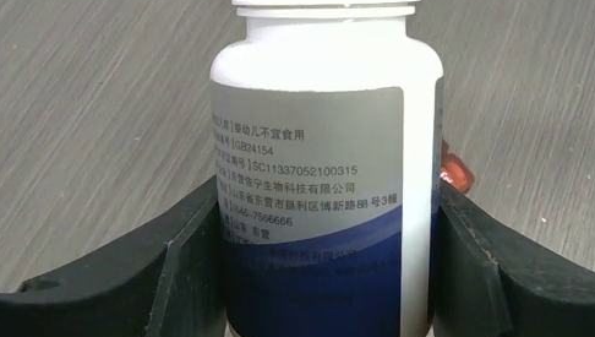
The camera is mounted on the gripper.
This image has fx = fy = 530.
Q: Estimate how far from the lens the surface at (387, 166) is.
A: 9.8 centimeters
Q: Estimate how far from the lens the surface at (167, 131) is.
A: 43.1 centimeters
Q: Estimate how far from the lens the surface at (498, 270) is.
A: 8.0 centimeters
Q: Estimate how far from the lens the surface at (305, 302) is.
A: 10.6 centimeters
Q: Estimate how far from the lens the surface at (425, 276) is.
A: 11.2 centimeters
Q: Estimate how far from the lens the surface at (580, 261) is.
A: 35.9 centimeters
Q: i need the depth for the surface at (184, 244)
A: 9.8 centimeters
